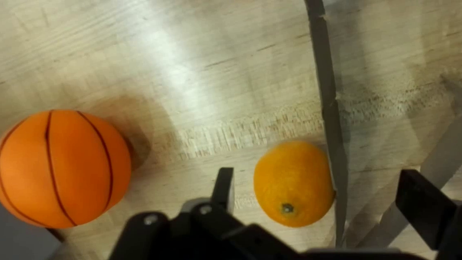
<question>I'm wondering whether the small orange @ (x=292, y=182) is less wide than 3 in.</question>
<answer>Yes</answer>
